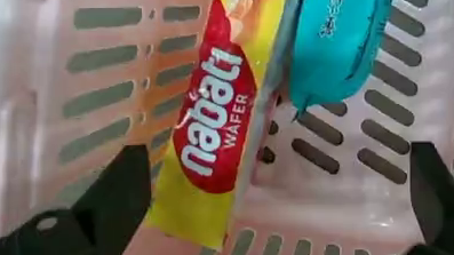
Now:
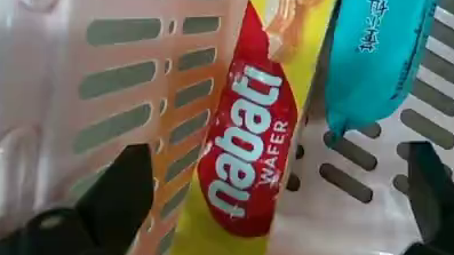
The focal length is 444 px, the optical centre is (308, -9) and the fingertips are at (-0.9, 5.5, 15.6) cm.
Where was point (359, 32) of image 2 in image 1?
[320, 19]
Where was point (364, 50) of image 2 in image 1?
[323, 36]
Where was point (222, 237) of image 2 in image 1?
[194, 193]
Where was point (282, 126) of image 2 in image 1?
[242, 98]
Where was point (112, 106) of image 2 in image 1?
[98, 82]
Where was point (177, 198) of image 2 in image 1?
[160, 163]
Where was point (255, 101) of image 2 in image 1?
[220, 77]
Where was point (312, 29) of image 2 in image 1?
[268, 16]
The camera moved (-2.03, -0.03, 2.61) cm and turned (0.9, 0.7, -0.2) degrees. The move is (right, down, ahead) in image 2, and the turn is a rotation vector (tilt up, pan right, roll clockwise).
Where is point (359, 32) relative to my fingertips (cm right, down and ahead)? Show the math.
In image 1: (320, 19)
Lens distortion: small
Corrected for the turn = (320, 19) rotated by (-0.9, -0.7, 0.2) degrees = (314, 26)
Parallax in x = 314 - 359 = -45 px
Pixels from centre = 314 - 308 = 6 px
Depth = (focal length × move right - pixels from centre × move ahead) / parallax = (444 × (-2.03) - 6 × 2.61) / (-45) = (-901.32 - 15.66) / (-45) = -916.98 / (-45) = 20.4 cm
Right of the camera = (x - centre x) × depth / focal length = (359 - 308) × 20.4 / 444 = 2.3 cm
Down from the camera = (y - centre y) × depth / focal length = (32 - (-9)) × 20.4 / 444 = 1.9 cm
From the fingertips = (right, down, depth) - fingertips = (2.3, 1.9, 20.4) - (-0.9, 5.5, 15.6) = (3.2, -3.6, 4.8) cm
If I closed now, would that point be between the fingertips? no
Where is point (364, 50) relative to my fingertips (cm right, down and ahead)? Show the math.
In image 1: (323, 36)
Lens distortion: small
Corrected for the turn = (323, 36) rotated by (-0.9, -0.7, 0.2) degrees = (317, 43)
Parallax in x = 317 - 364 = -47 px
Pixels from centre = 317 - 308 = 9 px
Depth = (focal length × move right - pixels from centre × move ahead) / parallax = (444 × (-2.03) - 9 × 2.61) / (-47) = (-901.32 - 23.49) / (-47) = -924.81 / (-47) = 19.7 cm
Right of the camera = (x - centre x) × depth / focal length = (364 - 308) × 19.7 / 444 = 2.5 cm
Down from the camera = (y - centre y) × depth / focal length = (50 - (-9)) × 19.7 / 444 = 2.6 cm
From the fingertips = (right, down, depth) - fingertips = (2.5, 2.6, 19.7) - (-0.9, 5.5, 15.6) = (3.4, -2.9, 4.1) cm
If I closed now, would that point be between the fingertips? no
